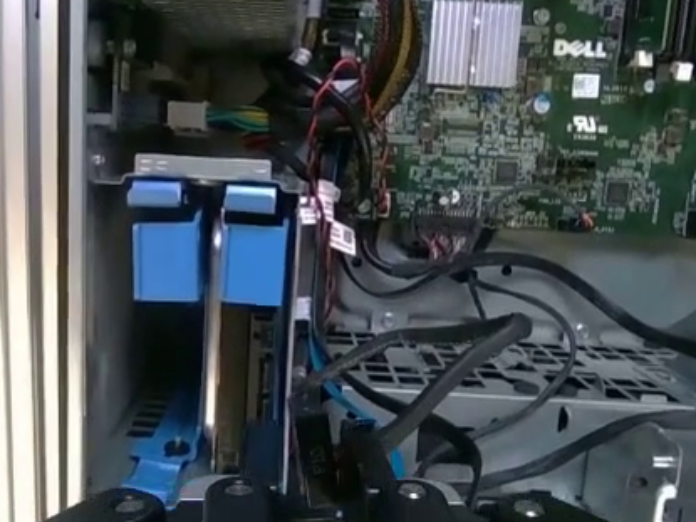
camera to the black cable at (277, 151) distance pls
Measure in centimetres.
Measured from the camera, the black cable at (277, 151) is 29.1 centimeters away.
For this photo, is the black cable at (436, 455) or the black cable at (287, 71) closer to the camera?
Checking the black cable at (436, 455) against the black cable at (287, 71), the one with less depth is the black cable at (436, 455).
